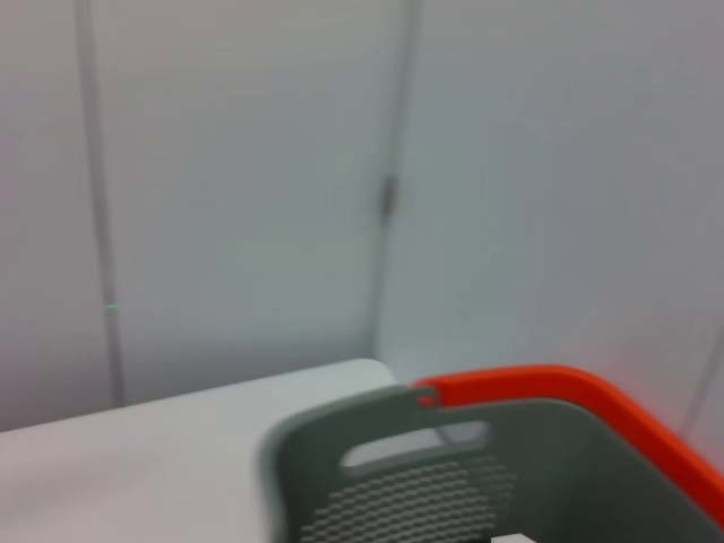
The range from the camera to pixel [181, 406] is 705 mm.
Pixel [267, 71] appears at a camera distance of 648 mm.
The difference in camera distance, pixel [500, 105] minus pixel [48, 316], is -104 mm.
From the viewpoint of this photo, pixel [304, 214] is 738 mm away.
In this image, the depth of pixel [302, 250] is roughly 761 mm.
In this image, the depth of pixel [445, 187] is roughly 703 mm.
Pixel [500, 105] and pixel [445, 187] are 118 mm apart.
